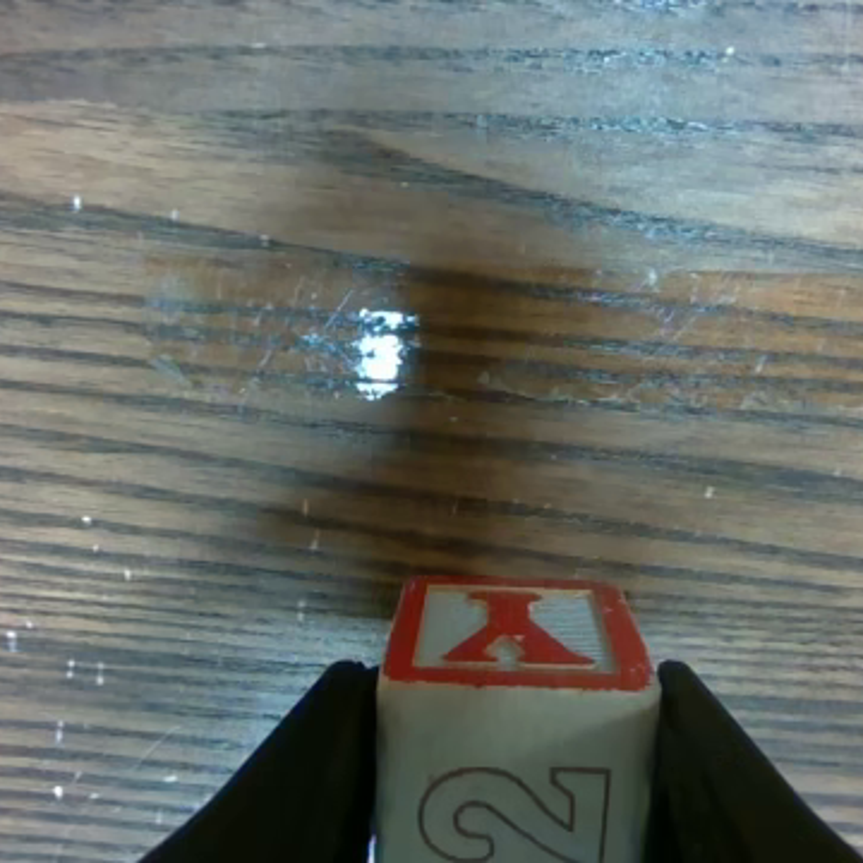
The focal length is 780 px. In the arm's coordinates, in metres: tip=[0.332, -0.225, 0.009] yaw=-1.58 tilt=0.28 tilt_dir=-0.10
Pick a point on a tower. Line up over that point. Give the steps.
Tower: pixel (511, 804)
Where the gripper would land: (480, 709)
Offset right in the image ≈ 0.003 m
Offset up in the image ≈ 0.000 m
Image right, in the arm's axes = (cos(yaw), sin(yaw)) = (cos(-1.58), sin(-1.58)) = (-0.009, -1.000)
Image up, in the arm's axes = (-sin(yaw), cos(yaw)) = (1.000, -0.009)
Move = offset right × image right + offset up × image up = 0.003 × (-0.009, -1.000) + 0.000 × (1.000, -0.009) = (0.000, -0.003) m
New position = tip + move = (0.332, -0.225) + (0.000, -0.003) = (0.332, -0.228) m
Length of the move = √(0.000² + (-0.003)²) = 0.003 m
Lined up before the move (within 0.02 m)? 0.003 < 0.02, so yes
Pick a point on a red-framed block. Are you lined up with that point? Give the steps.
Red-framed block: pixel (514, 634)
Where the gripper would land: (480, 709)
Offset right in the image ≈ 0.004 m
Offset up in the image ≈ 0.012 m
Image right, in the arm's axes = (cos(yaw), sin(yaw)) = (cos(-1.58), sin(-1.58)) = (-0.009, -1.000)
Image up, in the arm's axes = (-sin(yaw), cos(yaw)) = (1.000, -0.009)
Move = offset right × image right + offset up × image up = 0.004 × (-0.009, -1.000) + 0.012 × (1.000, -0.009) = (0.012, -0.004) m
New position = tip + move = (0.332, -0.225) + (0.012, -0.004) = (0.344, -0.229) m
Length of the move = √(0.012² + (-0.004)²) = 0.013 m
Lined up (within 0.02 m)? 0.013 < 0.02, so yes
